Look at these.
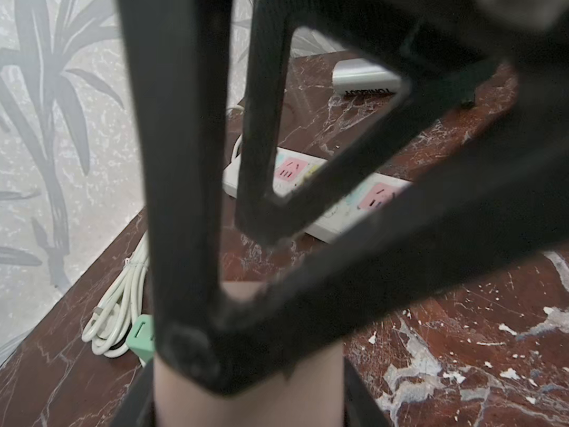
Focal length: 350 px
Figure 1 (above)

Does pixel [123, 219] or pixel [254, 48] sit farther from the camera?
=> Pixel [123, 219] is deeper.
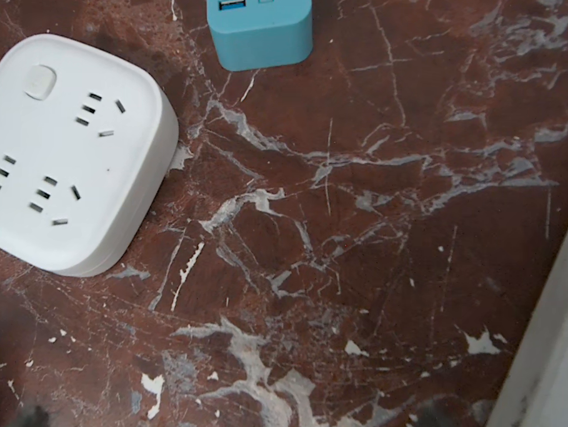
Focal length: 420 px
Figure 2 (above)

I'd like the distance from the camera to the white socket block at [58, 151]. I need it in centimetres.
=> Depth: 18.2 cm.
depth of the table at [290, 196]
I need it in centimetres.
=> Looks like 20.4 cm.
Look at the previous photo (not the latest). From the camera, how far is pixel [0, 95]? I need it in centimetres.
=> 42.7 cm or so.
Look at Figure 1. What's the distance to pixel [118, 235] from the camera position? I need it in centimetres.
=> Pixel [118, 235] sits about 54.5 cm away.
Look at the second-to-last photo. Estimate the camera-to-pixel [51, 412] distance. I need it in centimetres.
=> Somewhere near 37.2 cm.
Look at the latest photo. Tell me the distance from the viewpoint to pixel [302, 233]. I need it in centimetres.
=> It's 20.0 cm away.
